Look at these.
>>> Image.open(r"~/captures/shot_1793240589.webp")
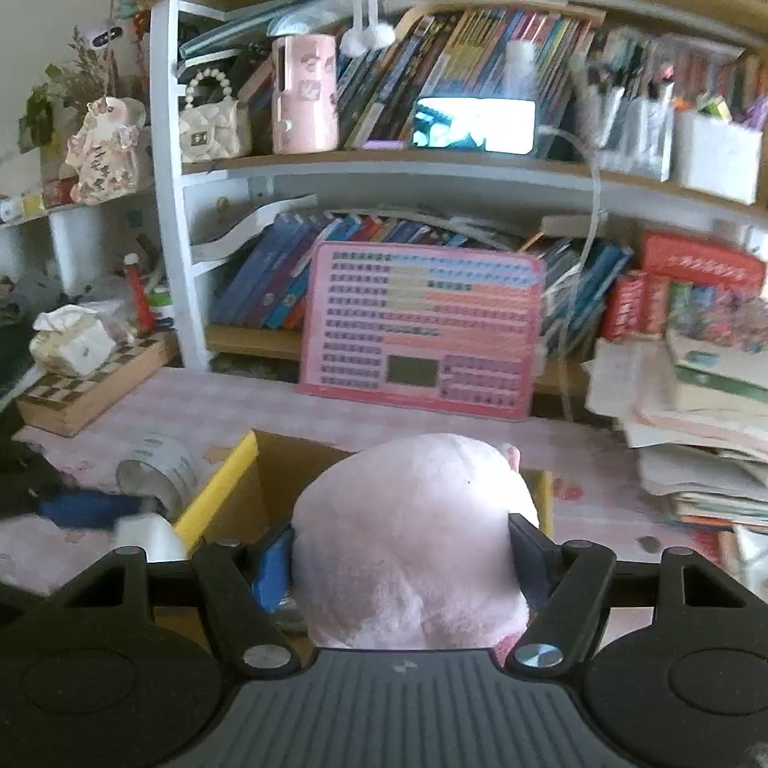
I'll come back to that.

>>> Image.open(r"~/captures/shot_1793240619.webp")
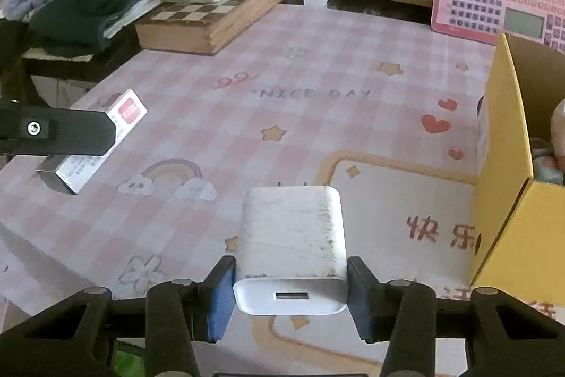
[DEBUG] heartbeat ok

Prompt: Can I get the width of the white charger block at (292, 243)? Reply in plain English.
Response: Around 0.037 meters across.

